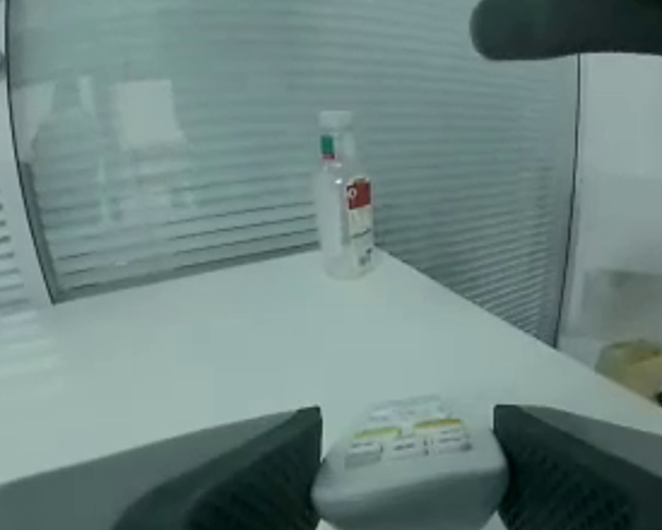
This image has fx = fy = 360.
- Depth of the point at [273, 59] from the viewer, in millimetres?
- It's about 497mm away.
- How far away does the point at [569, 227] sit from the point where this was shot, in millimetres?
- About 746mm.
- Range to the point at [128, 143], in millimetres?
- Maybe 480mm.
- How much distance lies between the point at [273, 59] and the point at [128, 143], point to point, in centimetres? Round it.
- Around 24cm, point to point.
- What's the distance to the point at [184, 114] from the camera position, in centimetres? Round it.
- Around 49cm.
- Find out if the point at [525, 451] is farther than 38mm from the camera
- yes
